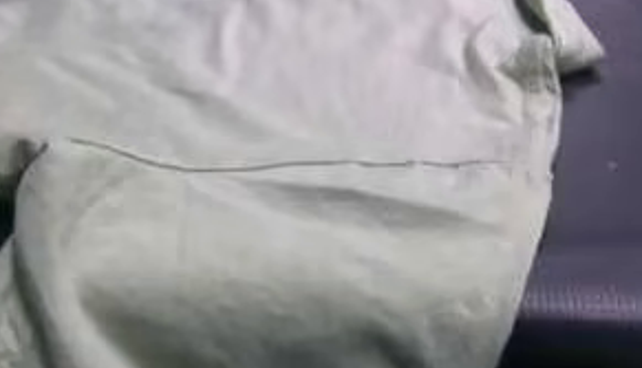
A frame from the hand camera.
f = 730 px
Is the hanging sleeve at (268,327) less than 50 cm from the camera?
Yep.
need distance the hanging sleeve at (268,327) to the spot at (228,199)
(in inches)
Around 2.2 in.
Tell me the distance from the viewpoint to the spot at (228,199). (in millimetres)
Around 272 mm.
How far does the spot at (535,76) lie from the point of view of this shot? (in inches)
Around 13.7 in.
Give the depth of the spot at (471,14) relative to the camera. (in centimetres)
Around 40.6 cm.
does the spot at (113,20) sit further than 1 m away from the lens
Nope.
